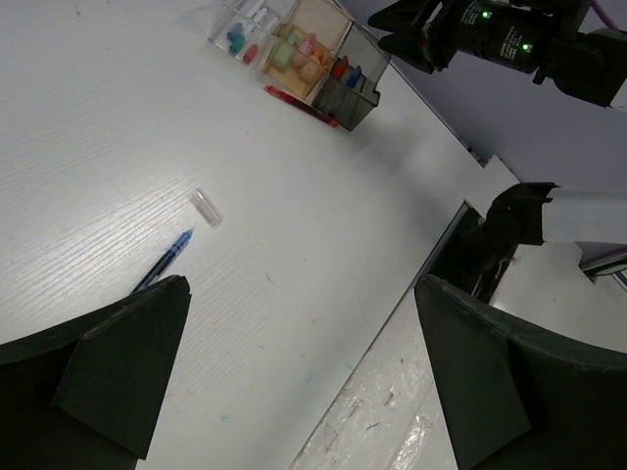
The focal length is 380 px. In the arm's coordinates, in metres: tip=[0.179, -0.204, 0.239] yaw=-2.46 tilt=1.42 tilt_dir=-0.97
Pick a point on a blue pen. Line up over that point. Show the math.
Blue pen: at (181, 242)
Where the gripper would land: (184, 377)
Offset right in the image ≈ -0.022 m
Offset up in the image ≈ 0.126 m
Image right, in the arm's axes = (cos(yaw), sin(yaw)) = (cos(-2.46), sin(-2.46)) = (-0.777, -0.630)
Image up, in the arm's axes = (-sin(yaw), cos(yaw)) = (0.630, -0.777)
Move = offset right × image right + offset up × image up = -0.022 × (-0.777, -0.630) + 0.126 × (0.630, -0.777) = (0.096, -0.084) m
Goal = tip + move = (0.179, -0.204) + (0.096, -0.084) = (0.275, -0.288) m
Length of the move = √(0.096² + (-0.084)²) = 0.128 m
Lined up before the move (within 0.02 m)? 0.128 ≥ 0.02, so no
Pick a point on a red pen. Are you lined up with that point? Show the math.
Red pen: at (272, 90)
Where the gripper would land: (184, 377)
Offset right in the image ≈ 0.058 m
Offset up in the image ≈ 0.382 m
Image right, in the arm's axes = (cos(yaw), sin(yaw)) = (cos(-2.46), sin(-2.46)) = (-0.777, -0.630)
Image up, in the arm's axes = (-sin(yaw), cos(yaw)) = (0.630, -0.777)
Move = offset right × image right + offset up × image up = 0.058 × (-0.777, -0.630) + 0.382 × (0.630, -0.777) = (0.196, -0.333) m
Goal = tip + move = (0.179, -0.204) + (0.196, -0.333) = (0.375, -0.537) m
Length of the move = √(0.196² + (-0.333)²) = 0.386 m
Lined up (within 0.02 m)? 0.386 ≥ 0.02, so no
